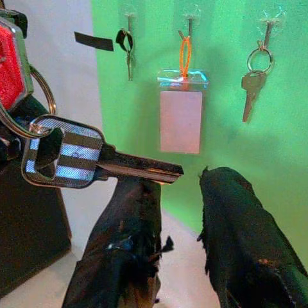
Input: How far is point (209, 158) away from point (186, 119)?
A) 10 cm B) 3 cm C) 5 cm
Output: C)
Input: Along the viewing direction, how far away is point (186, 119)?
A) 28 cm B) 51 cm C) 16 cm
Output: A)
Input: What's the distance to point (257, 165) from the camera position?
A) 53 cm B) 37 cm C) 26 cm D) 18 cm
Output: C)
